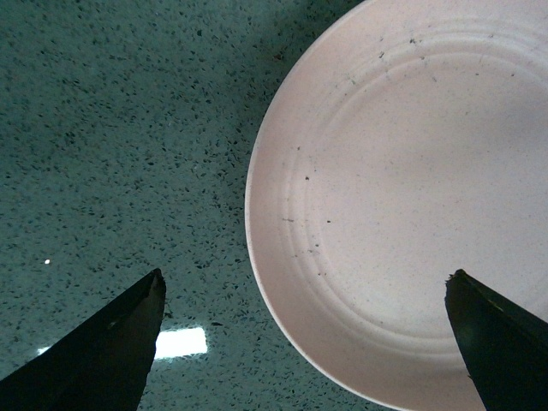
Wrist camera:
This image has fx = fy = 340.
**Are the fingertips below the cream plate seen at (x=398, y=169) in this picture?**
yes

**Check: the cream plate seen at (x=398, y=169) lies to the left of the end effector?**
no

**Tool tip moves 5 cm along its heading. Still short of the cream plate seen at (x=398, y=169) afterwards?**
yes

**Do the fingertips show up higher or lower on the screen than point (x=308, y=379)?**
higher

